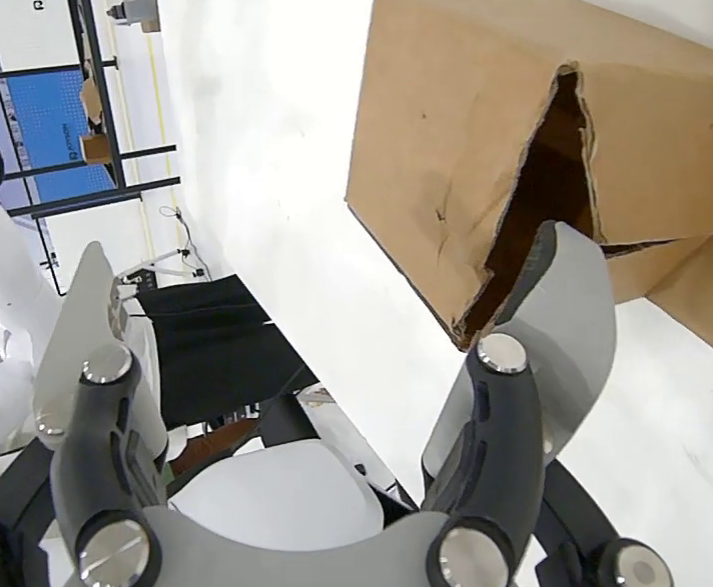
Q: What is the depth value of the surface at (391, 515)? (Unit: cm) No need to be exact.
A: 54
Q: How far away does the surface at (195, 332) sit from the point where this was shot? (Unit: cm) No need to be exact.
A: 99
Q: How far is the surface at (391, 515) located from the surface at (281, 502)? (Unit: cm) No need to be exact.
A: 12
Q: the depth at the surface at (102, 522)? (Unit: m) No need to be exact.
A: 0.06
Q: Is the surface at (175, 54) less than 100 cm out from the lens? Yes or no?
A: Yes
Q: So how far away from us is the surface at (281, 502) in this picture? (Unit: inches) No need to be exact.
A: 20
